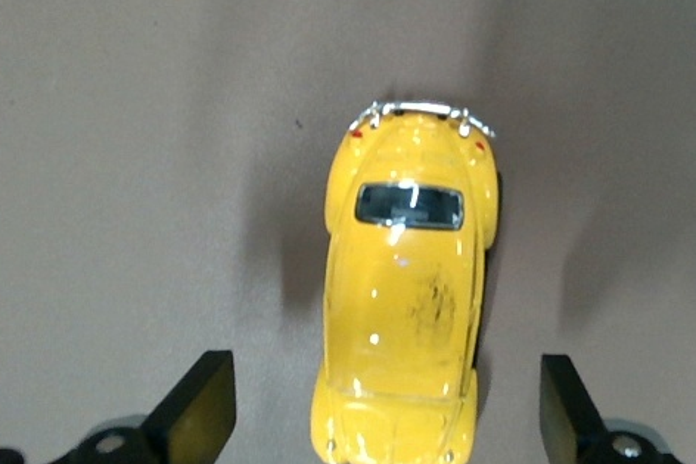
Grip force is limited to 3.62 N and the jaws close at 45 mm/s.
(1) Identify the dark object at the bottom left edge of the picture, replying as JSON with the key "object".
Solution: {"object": "gripper finger"}
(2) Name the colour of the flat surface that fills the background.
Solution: Brownish grey
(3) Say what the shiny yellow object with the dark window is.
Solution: A toy car
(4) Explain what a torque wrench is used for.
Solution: A torque wrench is used to tighten a fastener to a set torque.
(5) In the wrist image, what vertical offset does the car at (404,315) have from the end effector's pointing axis in mm? No need to be exact. Write numbers in words.
Solution: Up twenty-four millimetres.
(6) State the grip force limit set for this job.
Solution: The grip force limit is 3.62 N.
